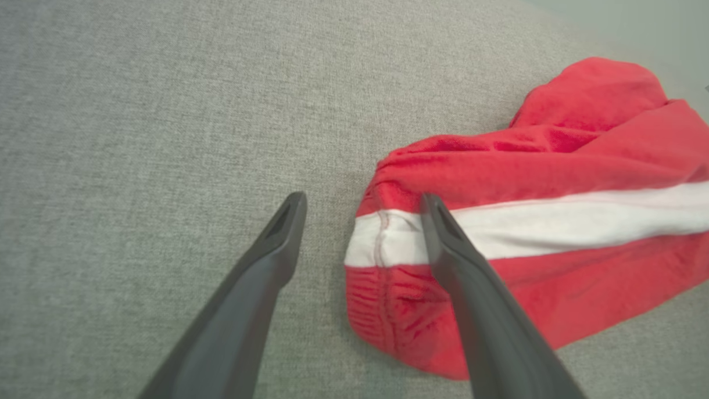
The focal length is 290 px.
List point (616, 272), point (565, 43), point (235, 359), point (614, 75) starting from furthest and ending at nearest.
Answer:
point (565, 43)
point (614, 75)
point (616, 272)
point (235, 359)

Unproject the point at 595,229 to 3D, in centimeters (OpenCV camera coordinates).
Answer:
(9.0, 1.1, 10.3)

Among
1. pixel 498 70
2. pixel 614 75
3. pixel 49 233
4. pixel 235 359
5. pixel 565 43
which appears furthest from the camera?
pixel 565 43

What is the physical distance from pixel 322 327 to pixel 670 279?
0.180 meters

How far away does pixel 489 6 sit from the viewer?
27.7 cm

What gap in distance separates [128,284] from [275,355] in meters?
0.058

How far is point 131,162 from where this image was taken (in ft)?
0.372

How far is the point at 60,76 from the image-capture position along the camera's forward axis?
119 mm

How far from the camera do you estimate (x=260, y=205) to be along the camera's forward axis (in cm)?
12.1

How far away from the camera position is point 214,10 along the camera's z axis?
6.34 inches

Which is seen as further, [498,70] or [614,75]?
[498,70]

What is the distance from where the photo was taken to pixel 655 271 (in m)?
0.139

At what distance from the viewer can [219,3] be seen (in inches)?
6.49

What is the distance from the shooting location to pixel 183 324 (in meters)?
0.100

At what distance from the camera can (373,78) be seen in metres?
0.170

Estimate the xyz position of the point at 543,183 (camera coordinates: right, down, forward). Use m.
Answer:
(0.071, -0.006, 0.105)

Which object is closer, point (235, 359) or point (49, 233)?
point (235, 359)

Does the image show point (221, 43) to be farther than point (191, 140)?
Yes

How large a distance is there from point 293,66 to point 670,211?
0.188m

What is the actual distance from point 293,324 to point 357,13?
0.205 meters

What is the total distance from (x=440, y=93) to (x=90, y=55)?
0.190 metres

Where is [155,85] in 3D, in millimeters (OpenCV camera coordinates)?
(-94, -54, 130)

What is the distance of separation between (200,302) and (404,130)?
126mm
